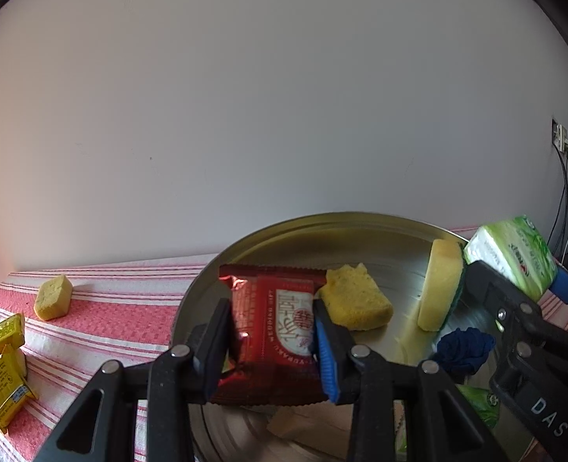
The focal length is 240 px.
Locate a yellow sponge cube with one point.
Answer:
[54,297]

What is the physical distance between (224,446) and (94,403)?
3.66 inches

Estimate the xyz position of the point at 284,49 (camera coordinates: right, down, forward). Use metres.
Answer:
(0.003, -0.191, 0.201)

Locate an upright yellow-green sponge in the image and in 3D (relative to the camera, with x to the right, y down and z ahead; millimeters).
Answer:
(441, 287), at (119, 40, 148)

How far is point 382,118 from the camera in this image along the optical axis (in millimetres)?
245

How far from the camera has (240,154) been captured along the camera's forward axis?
0.25 metres

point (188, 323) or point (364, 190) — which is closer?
point (188, 323)

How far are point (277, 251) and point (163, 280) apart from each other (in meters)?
0.14

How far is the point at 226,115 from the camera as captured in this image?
229 mm

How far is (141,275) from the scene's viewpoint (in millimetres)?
254

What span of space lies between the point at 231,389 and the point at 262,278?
0.05 metres

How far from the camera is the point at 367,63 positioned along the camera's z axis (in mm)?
212

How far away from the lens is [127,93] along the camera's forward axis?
7.76 inches

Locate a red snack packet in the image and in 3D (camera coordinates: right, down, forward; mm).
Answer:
(277, 330), at (-2, 40, 92)

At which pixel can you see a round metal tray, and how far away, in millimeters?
(277, 232), 214 millimeters

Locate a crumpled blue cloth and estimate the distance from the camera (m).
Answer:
[463,348], 0.122 m

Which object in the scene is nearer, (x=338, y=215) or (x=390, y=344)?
(x=390, y=344)

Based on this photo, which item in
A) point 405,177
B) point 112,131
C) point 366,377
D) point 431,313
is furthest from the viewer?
point 405,177

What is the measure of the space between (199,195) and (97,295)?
0.582 ft

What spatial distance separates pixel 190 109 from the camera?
8.68 inches

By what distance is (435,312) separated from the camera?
0.16m

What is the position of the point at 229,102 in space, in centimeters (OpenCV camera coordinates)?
(-5.6, -13.7, 22.3)
